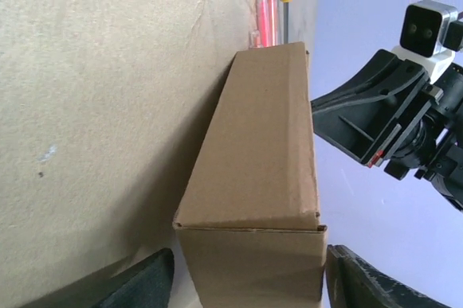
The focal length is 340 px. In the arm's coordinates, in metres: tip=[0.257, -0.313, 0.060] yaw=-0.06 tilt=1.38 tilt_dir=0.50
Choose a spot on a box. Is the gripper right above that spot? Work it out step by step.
Box: at (249, 228)
Going straight down, the gripper lands at: (144, 237)
Gap right in the image ≈ -0.029 m (measured in the arm's xy plane; from this camera angle, the point appears right of the landing spot)
Gap up in the image ≈ 0.022 m
Image right, in the arm's axes = (cos(yaw), sin(yaw)) = (cos(-0.06), sin(-0.06)) = (0.998, -0.060)
Image up, in the arm's axes = (-sin(yaw), cos(yaw)) = (0.060, 0.998)
Move = gap right × image right + gap up × image up = -0.029 × (0.998, -0.060) + 0.022 × (0.060, 0.998) = (-0.028, 0.024) m
Goal = tip + move = (0.257, -0.313) + (-0.028, 0.024) = (0.229, -0.289) m
Length of the move = √((-0.028)² + 0.024²) = 0.037 m
Lined up (within 0.02 m)? 0.037 ≥ 0.02, so no
